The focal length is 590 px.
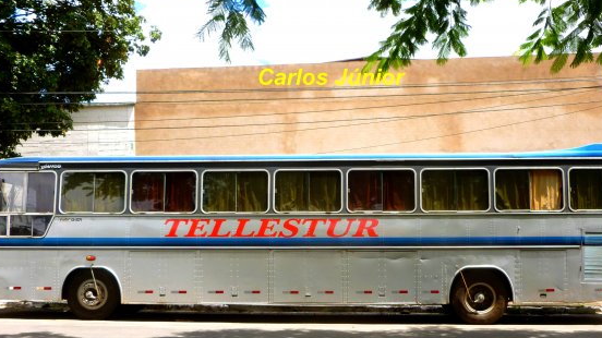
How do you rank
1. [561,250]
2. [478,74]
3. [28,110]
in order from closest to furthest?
[561,250] < [28,110] < [478,74]

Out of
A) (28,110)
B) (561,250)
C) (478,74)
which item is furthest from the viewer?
(478,74)

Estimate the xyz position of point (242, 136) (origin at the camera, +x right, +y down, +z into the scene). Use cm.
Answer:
(-310, -171, 3155)

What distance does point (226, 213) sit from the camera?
38.8 ft

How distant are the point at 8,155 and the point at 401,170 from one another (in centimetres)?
1321

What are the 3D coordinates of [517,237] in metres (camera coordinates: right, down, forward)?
(4.18, 1.31, 11.29)

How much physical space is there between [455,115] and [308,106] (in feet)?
25.7

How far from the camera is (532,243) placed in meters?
11.3

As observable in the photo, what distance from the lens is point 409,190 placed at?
1157 cm

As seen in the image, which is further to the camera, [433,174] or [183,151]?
[183,151]

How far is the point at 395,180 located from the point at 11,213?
7758mm

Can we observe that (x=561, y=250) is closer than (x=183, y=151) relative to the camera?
Yes

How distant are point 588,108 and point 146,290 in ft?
86.1

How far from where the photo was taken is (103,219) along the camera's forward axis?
1200 centimetres

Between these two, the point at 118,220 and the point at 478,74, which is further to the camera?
the point at 478,74

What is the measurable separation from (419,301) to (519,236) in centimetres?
231

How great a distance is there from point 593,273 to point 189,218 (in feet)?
25.9

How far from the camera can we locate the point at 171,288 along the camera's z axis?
11787 mm

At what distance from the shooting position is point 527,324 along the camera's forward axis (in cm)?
1154

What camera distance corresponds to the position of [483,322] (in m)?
11.3

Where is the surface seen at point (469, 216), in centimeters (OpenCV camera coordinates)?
(327, 92, 1141)

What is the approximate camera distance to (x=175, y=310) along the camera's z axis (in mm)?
13546

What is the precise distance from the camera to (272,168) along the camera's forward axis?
11849 mm
